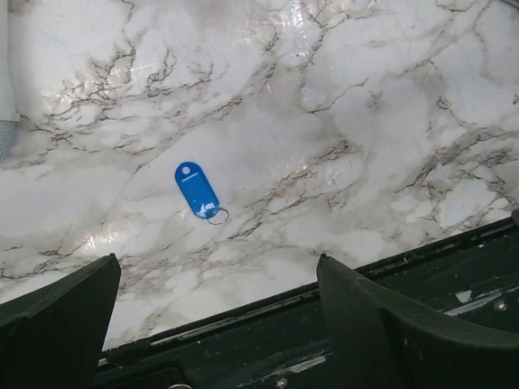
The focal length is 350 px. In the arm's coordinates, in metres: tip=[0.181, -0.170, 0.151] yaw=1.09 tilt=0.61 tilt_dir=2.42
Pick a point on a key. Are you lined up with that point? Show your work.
Key: at (196, 189)
Spot straight below the gripper: (196, 196)
Gap right in the image ≈ -0.001 m
Gap up in the image ≈ 0.005 m
Image right, in the arm's axes = (cos(yaw), sin(yaw)) = (cos(1.09), sin(1.09)) = (0.462, 0.887)
Image up, in the arm's axes = (-sin(yaw), cos(yaw)) = (-0.887, 0.462)
Move = gap right * image right + gap up * image up = -0.001 * (0.462, 0.887) + 0.005 * (-0.887, 0.462) = (-0.005, 0.001) m
Target = tip + move = (0.181, -0.170) + (-0.005, 0.001) = (0.176, -0.169) m
Distance to move = sqrt((-0.005)^2 + 0.001^2) = 0.005 m
Lined up (within 0.02 m)? 0.005 < 0.02, so yes
